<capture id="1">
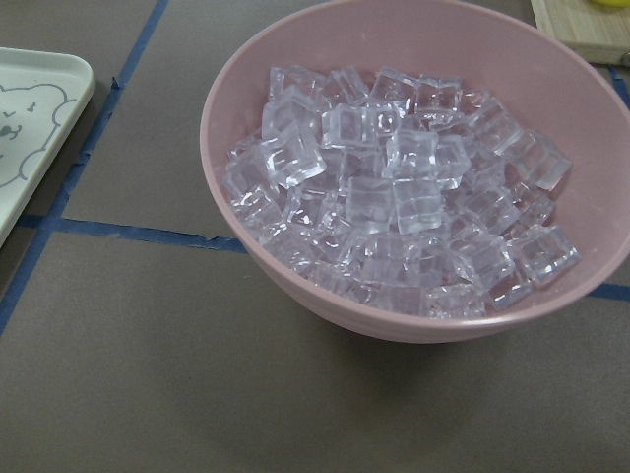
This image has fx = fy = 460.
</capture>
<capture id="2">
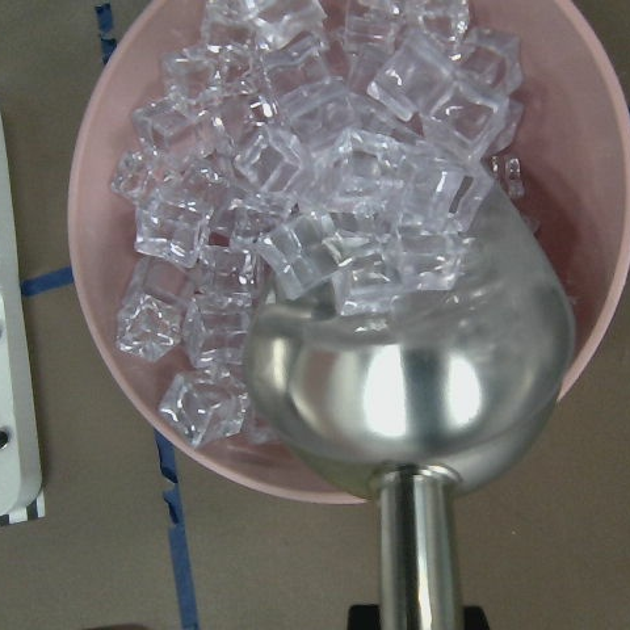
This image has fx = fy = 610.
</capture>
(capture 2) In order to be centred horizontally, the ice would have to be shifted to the right.
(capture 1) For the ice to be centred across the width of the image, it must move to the left.
